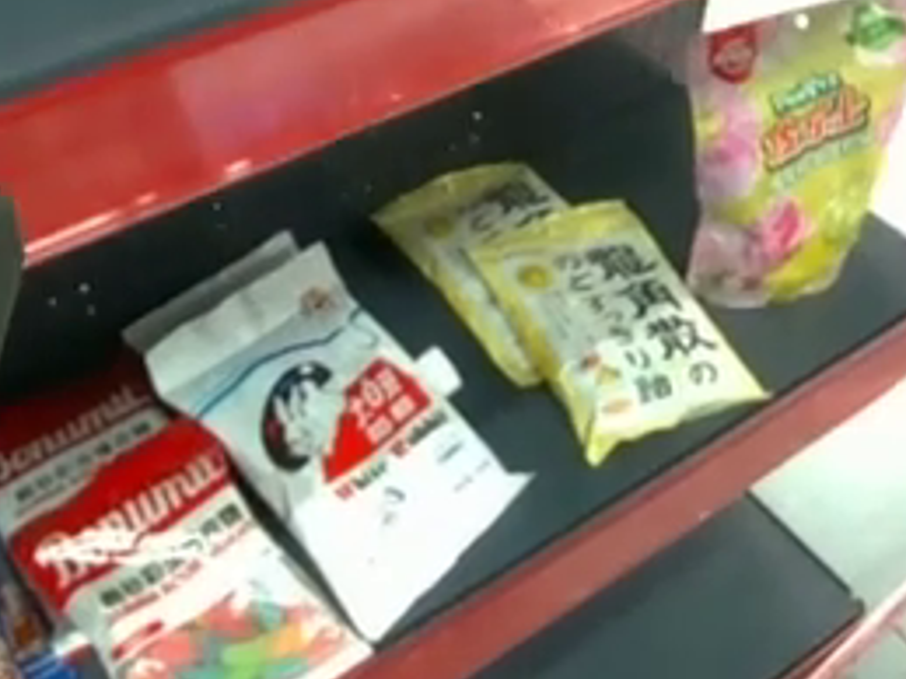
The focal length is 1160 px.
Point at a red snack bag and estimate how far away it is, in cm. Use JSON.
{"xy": [155, 561], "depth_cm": 61.6}
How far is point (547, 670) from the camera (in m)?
0.987
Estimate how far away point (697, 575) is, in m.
1.047
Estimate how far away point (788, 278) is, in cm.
78.2
